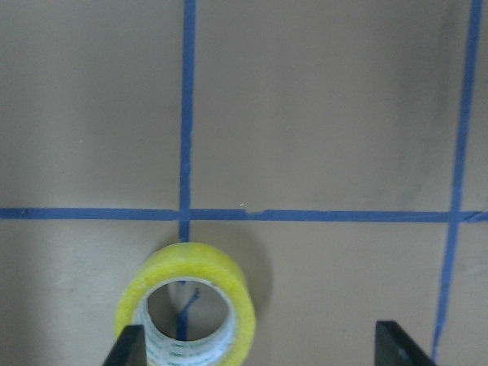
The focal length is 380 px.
Query: Compute the lateral displacement of the tape at (196,364) from the center of the fingertips. Don't use digits.
Result: Forty millimetres left
Query: Along the gripper's own up/down axis, how far is the tape at (196,364) from the gripper's pointing line? Don't use digits.
Result: Ninety-seven millimetres down
Query: If the gripper moves 200 millimetres in the direction it points, is it still short of the tape at (196,364), or not? (yes/no)
Result: No
